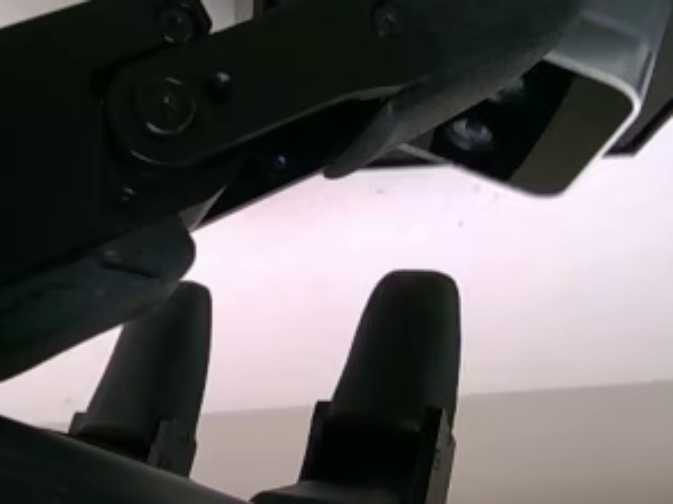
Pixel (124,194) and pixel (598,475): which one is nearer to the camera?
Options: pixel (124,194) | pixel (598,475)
pixel (124,194)

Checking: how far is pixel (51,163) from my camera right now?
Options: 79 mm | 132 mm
79 mm

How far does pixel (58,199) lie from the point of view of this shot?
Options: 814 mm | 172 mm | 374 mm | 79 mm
79 mm

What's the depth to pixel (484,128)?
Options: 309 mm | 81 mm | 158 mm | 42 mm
158 mm

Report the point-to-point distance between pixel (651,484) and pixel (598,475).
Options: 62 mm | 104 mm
62 mm

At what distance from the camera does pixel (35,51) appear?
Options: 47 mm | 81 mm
81 mm

